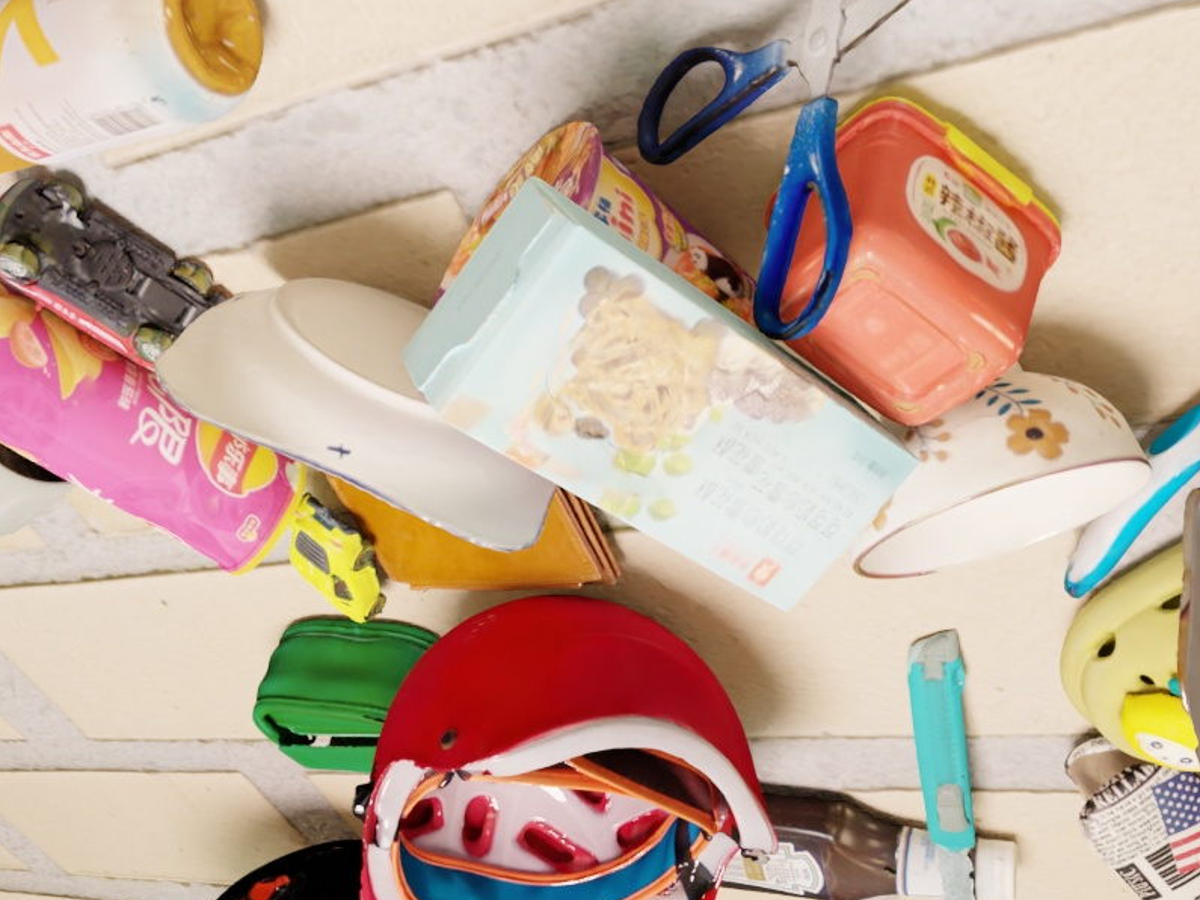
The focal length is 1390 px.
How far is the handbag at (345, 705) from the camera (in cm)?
86.0
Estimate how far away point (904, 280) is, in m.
0.451
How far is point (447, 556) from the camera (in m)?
0.691
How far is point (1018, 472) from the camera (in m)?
0.507
